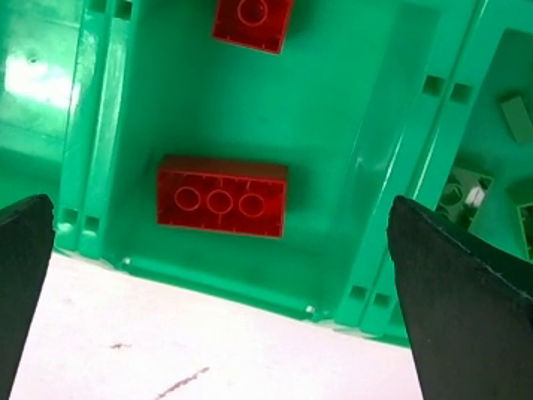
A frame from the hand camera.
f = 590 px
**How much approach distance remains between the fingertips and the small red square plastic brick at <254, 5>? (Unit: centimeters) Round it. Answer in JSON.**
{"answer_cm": 13}

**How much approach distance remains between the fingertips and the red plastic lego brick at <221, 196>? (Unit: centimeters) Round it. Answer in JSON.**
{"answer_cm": 8}

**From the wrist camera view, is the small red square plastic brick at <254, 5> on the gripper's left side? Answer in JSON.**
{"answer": false}

